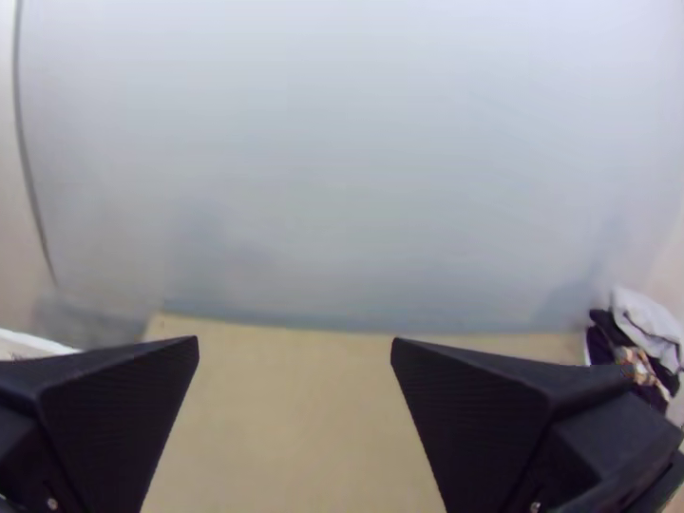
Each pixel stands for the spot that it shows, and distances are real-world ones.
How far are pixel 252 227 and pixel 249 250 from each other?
0.162ft

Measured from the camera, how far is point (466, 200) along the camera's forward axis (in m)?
0.599

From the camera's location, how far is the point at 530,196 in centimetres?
60.3

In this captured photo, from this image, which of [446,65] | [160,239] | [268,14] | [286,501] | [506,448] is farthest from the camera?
[160,239]

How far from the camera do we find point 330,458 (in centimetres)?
37.0

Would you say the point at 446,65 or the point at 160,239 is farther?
the point at 160,239

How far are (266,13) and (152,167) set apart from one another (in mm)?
332

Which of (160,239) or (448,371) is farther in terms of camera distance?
(160,239)

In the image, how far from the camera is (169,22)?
0.369m

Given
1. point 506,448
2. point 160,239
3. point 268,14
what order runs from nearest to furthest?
1. point 506,448
2. point 268,14
3. point 160,239

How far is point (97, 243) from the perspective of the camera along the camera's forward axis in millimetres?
561

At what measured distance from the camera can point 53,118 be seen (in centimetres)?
40.4

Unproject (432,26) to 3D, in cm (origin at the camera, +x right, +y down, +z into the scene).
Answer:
(16.1, -36.8, 42.0)

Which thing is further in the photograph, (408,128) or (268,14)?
(408,128)

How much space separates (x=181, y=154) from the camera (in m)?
0.495

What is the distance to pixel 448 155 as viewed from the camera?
0.546 metres

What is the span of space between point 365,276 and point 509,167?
369mm

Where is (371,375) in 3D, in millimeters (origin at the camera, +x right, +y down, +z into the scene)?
(52, 190, 501)

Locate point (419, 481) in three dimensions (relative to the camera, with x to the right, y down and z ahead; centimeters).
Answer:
(11.6, 29.7, 35.7)

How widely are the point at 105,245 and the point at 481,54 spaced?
2.692 feet

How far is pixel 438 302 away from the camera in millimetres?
724

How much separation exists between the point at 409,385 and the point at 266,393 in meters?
0.394

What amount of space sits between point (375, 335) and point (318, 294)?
0.528ft
